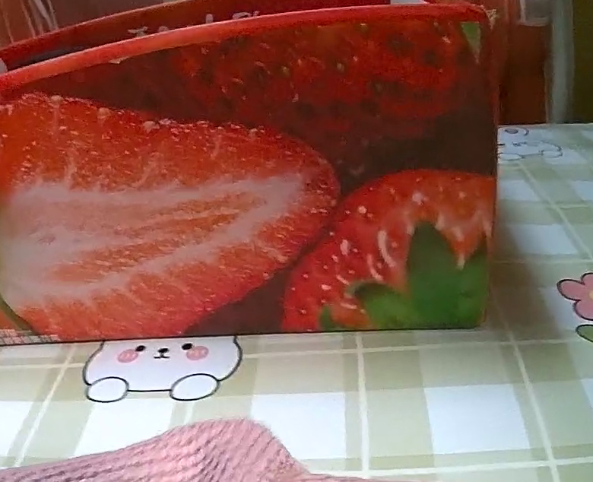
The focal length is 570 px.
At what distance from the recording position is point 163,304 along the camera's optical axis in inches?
9.35

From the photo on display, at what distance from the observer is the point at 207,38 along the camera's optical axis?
182mm

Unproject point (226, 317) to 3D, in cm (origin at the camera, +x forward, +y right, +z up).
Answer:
(23.9, -3.0, -3.2)

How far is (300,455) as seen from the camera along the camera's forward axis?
18.5 cm

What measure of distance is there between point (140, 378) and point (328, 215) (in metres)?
0.103

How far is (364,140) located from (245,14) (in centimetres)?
23.0

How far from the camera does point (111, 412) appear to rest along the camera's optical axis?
0.210 m

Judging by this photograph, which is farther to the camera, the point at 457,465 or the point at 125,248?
the point at 125,248

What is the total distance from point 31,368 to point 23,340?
0.80 inches

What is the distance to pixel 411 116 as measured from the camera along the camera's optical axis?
19.3 cm

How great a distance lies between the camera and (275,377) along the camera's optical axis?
0.723 ft

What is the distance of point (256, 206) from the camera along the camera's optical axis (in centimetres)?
21.3

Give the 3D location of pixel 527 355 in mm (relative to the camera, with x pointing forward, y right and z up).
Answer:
(218, 97, -41)

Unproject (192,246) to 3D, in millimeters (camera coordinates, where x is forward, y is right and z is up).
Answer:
(222, -41, -2)

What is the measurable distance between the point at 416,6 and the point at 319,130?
5.6 cm

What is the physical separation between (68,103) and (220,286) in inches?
3.74

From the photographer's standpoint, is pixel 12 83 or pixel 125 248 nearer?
pixel 12 83

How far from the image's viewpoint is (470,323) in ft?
0.768

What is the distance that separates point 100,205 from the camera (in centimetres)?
21.5

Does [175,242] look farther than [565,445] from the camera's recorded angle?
Yes

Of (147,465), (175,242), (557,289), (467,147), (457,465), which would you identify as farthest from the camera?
(557,289)

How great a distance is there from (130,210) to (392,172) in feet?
0.327

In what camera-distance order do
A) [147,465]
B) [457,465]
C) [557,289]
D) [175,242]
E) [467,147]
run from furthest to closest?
[557,289] → [175,242] → [467,147] → [457,465] → [147,465]
